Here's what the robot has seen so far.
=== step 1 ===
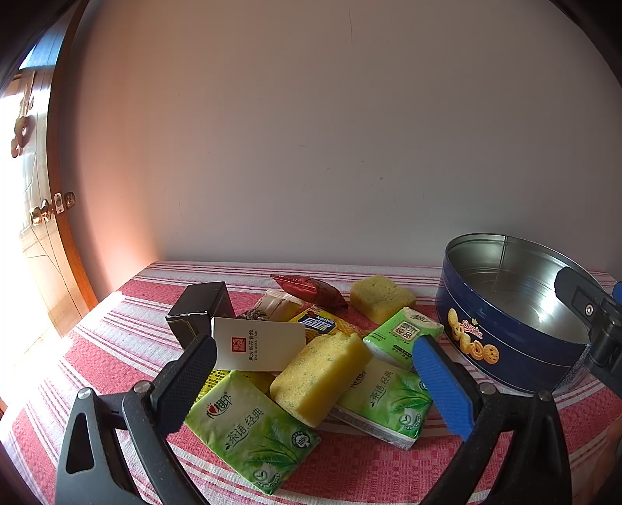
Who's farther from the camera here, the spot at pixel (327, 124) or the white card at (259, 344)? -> the spot at pixel (327, 124)
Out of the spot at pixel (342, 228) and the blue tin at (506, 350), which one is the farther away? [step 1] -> the spot at pixel (342, 228)
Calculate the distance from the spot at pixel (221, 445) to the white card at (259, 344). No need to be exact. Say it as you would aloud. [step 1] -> eight centimetres
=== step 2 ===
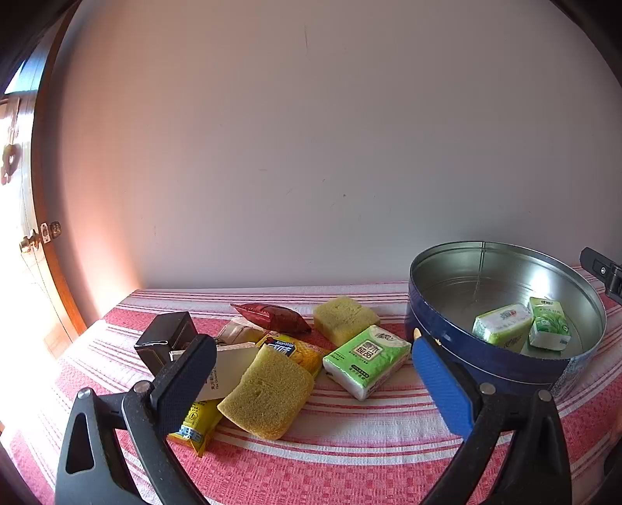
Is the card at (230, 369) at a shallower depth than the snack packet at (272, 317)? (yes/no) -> yes
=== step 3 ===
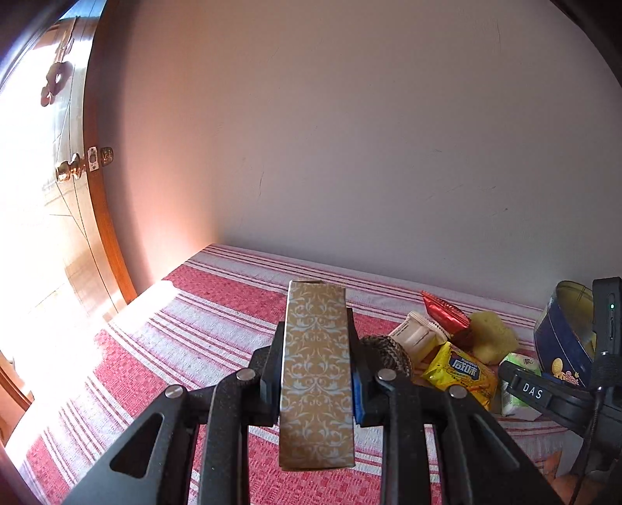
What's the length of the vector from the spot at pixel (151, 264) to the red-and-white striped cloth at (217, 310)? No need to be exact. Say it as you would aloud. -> forty-two centimetres
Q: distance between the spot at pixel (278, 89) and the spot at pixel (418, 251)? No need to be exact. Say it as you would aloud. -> thirty centimetres
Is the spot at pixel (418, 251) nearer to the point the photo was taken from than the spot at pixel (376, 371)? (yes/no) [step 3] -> no
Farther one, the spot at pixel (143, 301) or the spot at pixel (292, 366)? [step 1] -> the spot at pixel (143, 301)
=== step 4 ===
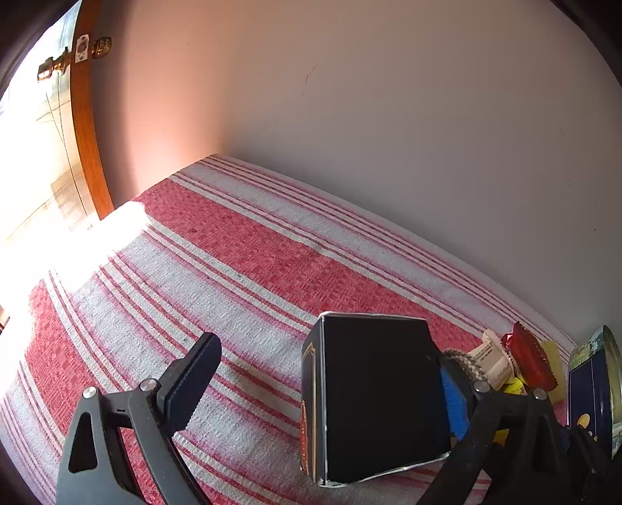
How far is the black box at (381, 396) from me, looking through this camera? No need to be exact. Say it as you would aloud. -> eight centimetres
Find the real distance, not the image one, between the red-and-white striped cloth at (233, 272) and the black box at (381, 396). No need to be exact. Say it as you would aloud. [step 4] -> twelve centimetres
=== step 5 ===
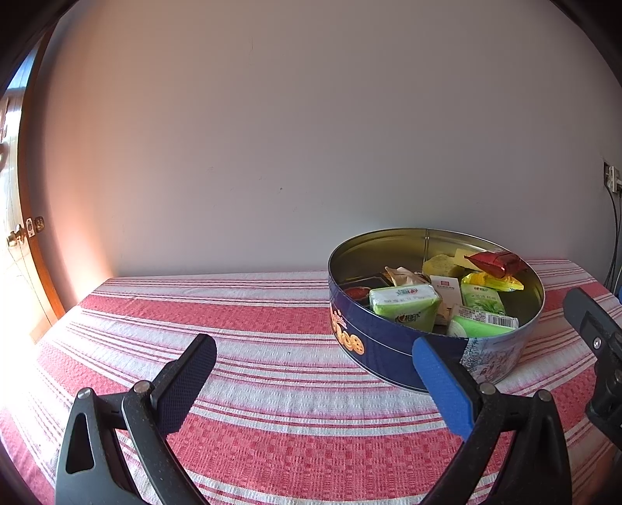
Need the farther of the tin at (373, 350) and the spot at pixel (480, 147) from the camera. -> the spot at pixel (480, 147)
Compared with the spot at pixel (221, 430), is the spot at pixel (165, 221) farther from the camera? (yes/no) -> yes
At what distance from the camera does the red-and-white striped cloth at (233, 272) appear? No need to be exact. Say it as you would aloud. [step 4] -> sixteen centimetres
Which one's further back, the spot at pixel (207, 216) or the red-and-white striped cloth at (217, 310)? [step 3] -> the spot at pixel (207, 216)
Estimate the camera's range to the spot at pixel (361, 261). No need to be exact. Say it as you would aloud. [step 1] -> forty centimetres
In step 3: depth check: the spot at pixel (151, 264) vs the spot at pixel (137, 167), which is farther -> the spot at pixel (151, 264)
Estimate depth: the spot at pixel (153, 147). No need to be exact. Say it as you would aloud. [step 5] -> thirty-one centimetres
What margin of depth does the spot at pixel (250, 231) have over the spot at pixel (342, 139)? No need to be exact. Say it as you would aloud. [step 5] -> seven centimetres
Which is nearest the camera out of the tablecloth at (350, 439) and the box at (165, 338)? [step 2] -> the tablecloth
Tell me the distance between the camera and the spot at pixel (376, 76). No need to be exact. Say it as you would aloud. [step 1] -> twenty-six centimetres
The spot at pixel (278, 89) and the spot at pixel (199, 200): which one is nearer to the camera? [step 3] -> the spot at pixel (278, 89)
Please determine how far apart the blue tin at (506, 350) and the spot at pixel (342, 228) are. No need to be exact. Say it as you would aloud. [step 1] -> thirty centimetres
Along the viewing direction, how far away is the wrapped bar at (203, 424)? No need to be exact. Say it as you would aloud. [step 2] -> thirteen centimetres
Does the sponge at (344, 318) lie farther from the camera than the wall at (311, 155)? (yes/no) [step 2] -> no
